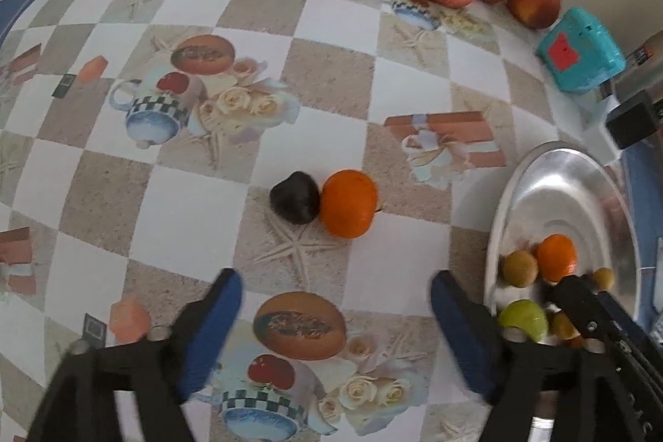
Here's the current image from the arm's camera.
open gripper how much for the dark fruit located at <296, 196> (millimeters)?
27 millimeters
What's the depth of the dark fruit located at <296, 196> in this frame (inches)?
6 inches
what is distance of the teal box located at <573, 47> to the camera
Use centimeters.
22 centimeters
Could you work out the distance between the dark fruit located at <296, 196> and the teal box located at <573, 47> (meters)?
0.33 meters
